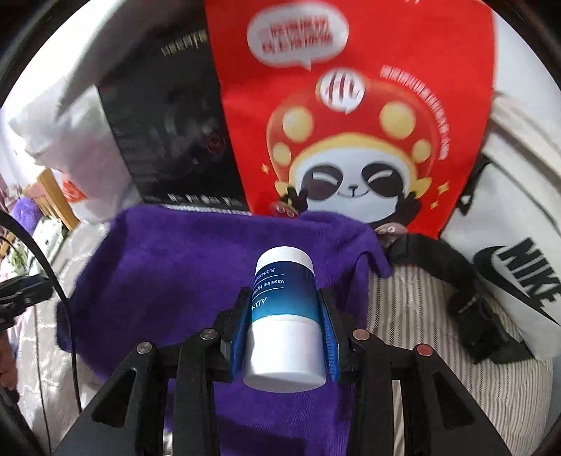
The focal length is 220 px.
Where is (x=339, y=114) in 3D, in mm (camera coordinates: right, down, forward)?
(41, -95, 142)

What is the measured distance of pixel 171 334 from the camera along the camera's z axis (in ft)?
0.560

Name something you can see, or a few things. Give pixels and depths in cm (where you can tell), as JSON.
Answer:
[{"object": "white Nike bag", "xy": [518, 273]}, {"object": "black strap", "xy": [466, 298], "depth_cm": 13.9}]

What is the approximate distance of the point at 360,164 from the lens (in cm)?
16.5

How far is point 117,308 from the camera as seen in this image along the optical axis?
188 mm

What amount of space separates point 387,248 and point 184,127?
25.5 cm

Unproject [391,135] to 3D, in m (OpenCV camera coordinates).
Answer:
(0.083, -0.080, 0.140)

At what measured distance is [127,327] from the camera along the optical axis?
17.3 cm

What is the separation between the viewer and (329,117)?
146mm

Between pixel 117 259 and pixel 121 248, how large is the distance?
0.057 ft

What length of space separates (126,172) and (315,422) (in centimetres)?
41.1

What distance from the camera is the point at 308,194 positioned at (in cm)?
20.1

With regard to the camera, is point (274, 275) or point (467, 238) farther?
point (467, 238)

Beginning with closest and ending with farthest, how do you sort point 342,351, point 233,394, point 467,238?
point 342,351, point 233,394, point 467,238

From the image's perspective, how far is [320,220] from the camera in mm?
202

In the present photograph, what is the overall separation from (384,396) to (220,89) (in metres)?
0.220

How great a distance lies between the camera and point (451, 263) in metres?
0.173
